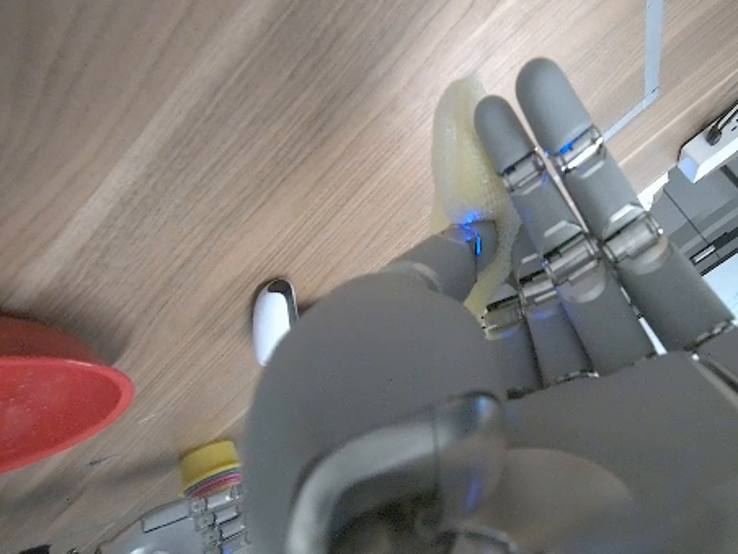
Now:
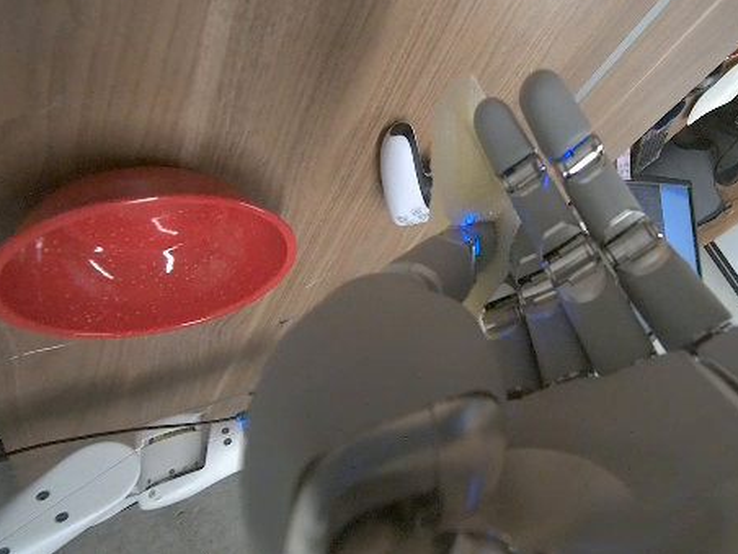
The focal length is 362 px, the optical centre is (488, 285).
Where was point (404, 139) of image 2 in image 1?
[279, 295]
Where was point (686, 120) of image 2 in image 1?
hidden
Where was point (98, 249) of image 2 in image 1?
out of view
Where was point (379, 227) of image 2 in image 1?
[245, 362]
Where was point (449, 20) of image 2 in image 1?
[336, 213]
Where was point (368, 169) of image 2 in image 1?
[239, 313]
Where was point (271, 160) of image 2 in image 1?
[126, 306]
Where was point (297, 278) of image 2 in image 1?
[130, 414]
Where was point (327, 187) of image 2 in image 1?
[189, 328]
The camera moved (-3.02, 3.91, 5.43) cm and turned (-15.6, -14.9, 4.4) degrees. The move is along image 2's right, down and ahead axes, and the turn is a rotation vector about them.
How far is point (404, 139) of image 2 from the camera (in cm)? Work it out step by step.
In image 1: (279, 295)
Lens distortion: small, but non-square pixels can throw off triangulation
Estimated depth ≈ 30.9 cm
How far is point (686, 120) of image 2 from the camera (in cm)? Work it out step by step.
In image 1: hidden, so can't triangulate
Estimated depth ≈ 115.1 cm
